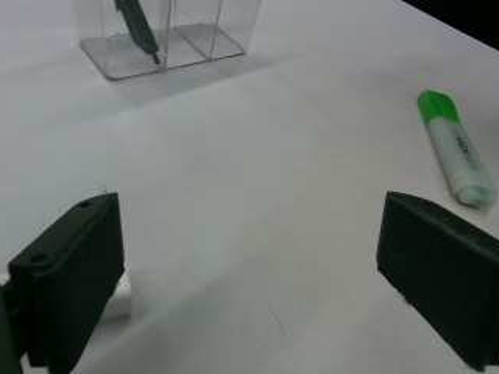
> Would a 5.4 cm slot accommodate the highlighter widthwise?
yes
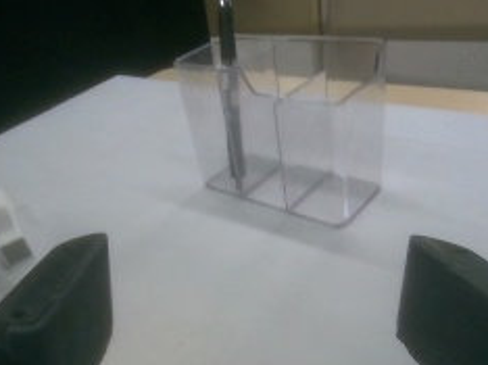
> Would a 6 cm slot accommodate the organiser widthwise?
no
